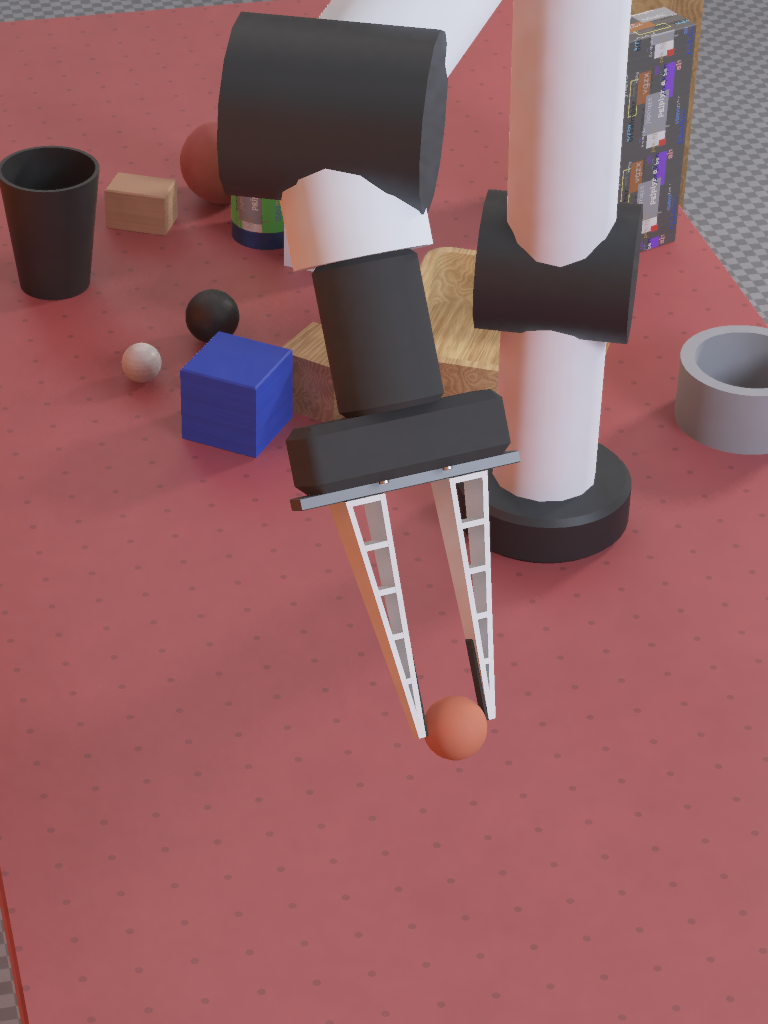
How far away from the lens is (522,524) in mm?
1634

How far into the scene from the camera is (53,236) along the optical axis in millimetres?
1881

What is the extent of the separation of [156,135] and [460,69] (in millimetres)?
299

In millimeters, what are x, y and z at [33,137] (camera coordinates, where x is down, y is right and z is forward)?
(-316, -296, 2144)

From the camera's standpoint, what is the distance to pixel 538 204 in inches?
59.70

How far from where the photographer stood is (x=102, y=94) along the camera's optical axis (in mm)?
2216

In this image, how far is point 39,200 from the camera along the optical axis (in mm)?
1860

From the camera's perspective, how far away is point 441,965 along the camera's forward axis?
1350 millimetres

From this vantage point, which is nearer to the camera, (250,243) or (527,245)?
(527,245)

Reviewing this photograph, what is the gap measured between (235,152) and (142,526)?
0.530 m

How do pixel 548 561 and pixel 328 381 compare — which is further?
pixel 328 381

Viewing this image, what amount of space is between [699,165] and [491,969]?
93.96 inches

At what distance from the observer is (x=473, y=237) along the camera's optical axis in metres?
2.016

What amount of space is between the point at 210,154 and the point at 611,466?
501mm

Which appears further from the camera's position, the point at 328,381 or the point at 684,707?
the point at 328,381

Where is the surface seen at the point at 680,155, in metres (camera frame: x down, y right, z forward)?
(-0.277, 0.230, 1.973)

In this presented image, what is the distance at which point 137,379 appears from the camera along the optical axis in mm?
1814
